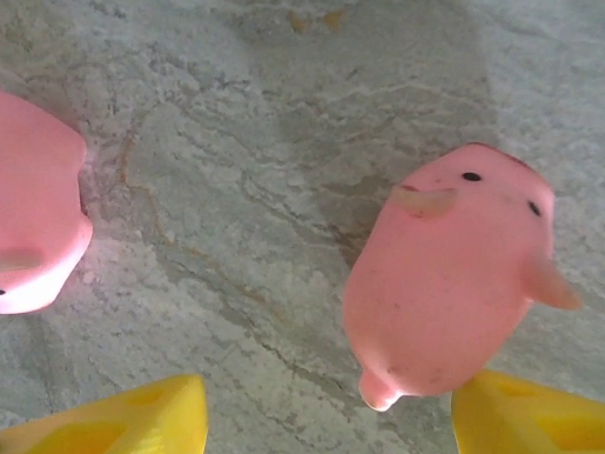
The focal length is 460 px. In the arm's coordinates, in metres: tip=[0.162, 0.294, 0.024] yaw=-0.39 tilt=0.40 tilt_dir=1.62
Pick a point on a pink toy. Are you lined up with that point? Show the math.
Pink toy: at (19, 228)
Going straight down, the gripper lands at: (337, 373)
Offset right in the image ≈ -0.057 m
Offset up in the image ≈ 0.035 m
Image right, in the arm's axes = (cos(yaw), sin(yaw)) = (cos(-0.39), sin(-0.39)) = (0.925, -0.380)
Image up, in the arm's axes = (-sin(yaw), cos(yaw)) = (0.380, 0.925)
Move = offset right × image right + offset up × image up = -0.057 × (0.925, -0.380) + 0.035 × (0.380, 0.925) = (-0.039, 0.054) m
Goal = tip + move = (0.162, 0.294) + (-0.039, 0.054) = (0.123, 0.348) m
Length of the move = √((-0.039)² + 0.054²) = 0.067 m
Lined up (within 0.02 m)? 0.067 ≥ 0.02, so no
